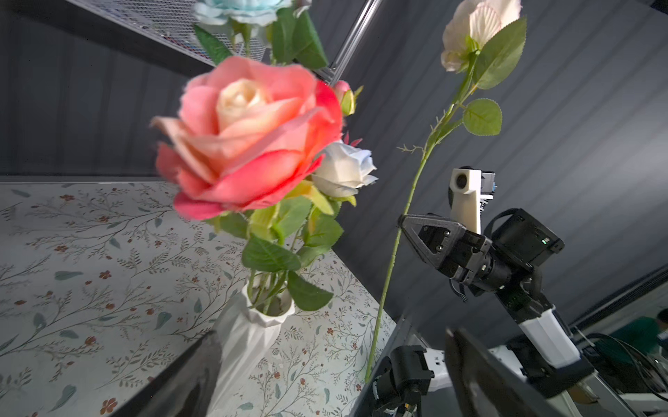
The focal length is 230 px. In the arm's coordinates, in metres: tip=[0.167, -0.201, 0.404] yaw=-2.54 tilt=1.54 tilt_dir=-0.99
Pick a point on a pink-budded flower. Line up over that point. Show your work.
Pink-budded flower: at (254, 126)
Where the gripper would land: below the picture
Offset right in the picture ~ -0.062 m
Offset up in the picture ~ 0.027 m
Picture right, in the arm's axes = (cos(yaw), sin(yaw)) = (cos(-2.54), sin(-2.54)) = (-0.824, -0.566)
Picture up, in the arm's axes = (-sin(yaw), cos(yaw)) = (0.566, -0.824)
Move = offset right * picture right + offset up * picture up = -0.062 * (-0.824, -0.566) + 0.027 * (0.566, -0.824) = (0.066, 0.013) m
Goal = tip + move = (0.167, -0.201) + (0.066, 0.013) = (0.233, -0.188) m
Length of the move = sqrt(0.066**2 + 0.013**2) = 0.067 m
Already lined up (within 0.02 m)? 0.067 >= 0.02, so no
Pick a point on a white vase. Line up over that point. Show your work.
White vase: at (249, 330)
Where the gripper would land: below the picture
Offset right in the picture ~ 0.002 m
Offset up in the picture ~ 0.122 m
Picture right, in the arm's axes = (cos(yaw), sin(yaw)) = (cos(-2.54), sin(-2.54)) = (-0.824, -0.566)
Picture up, in the arm's axes = (-sin(yaw), cos(yaw)) = (0.566, -0.824)
Move = offset right * picture right + offset up * picture up = 0.002 * (-0.824, -0.566) + 0.122 * (0.566, -0.824) = (0.067, -0.102) m
Goal = tip + move = (0.167, -0.201) + (0.067, -0.102) = (0.234, -0.303) m
Length of the move = sqrt(0.067**2 + (-0.102)**2) = 0.122 m
Already lined up (within 0.02 m)? 0.122 >= 0.02, so no
